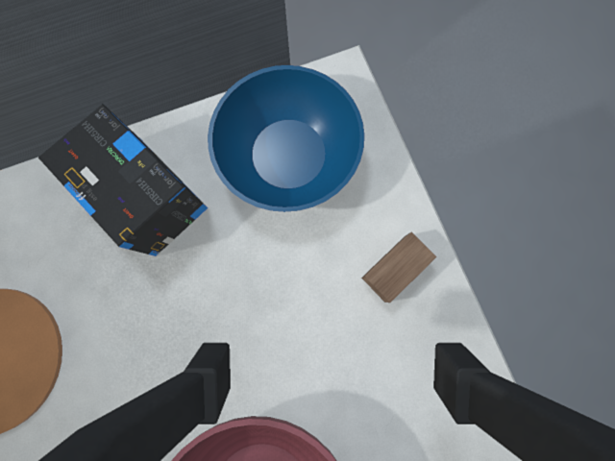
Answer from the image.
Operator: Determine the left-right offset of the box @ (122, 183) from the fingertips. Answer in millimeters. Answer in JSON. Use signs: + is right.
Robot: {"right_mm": -117}
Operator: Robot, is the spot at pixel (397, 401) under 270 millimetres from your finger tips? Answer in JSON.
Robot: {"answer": true}
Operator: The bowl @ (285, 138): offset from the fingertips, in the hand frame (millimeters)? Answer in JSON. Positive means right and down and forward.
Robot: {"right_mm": -25, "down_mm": -106, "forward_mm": 134}
